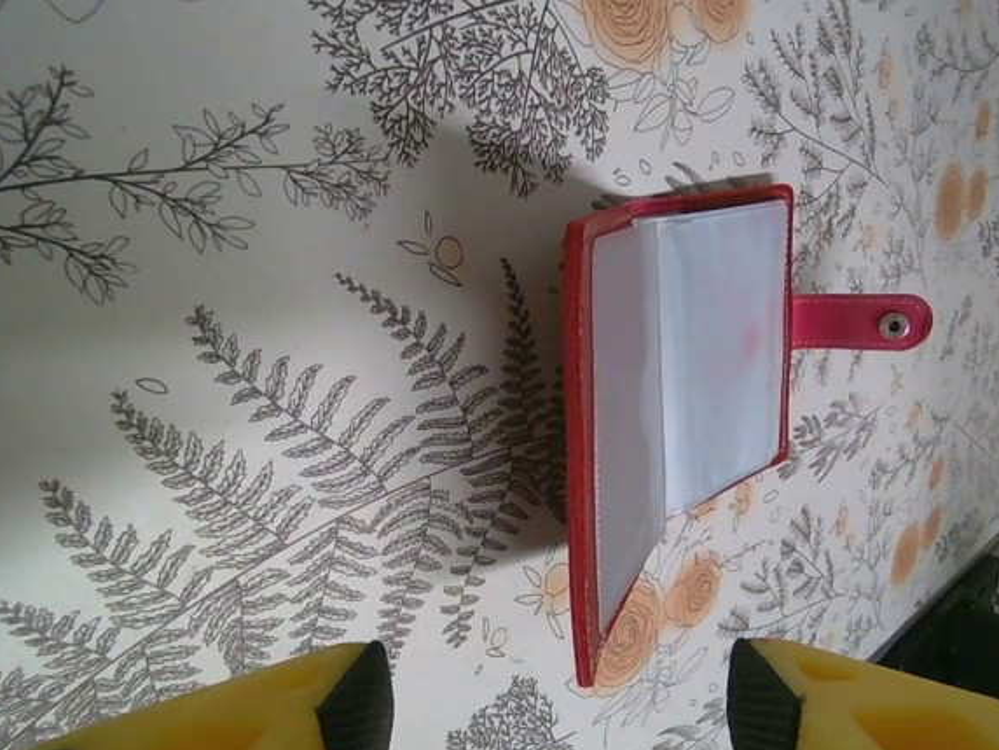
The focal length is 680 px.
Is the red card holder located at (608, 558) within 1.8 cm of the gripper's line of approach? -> no
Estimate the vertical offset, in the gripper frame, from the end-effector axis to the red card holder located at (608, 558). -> down 2.9 cm
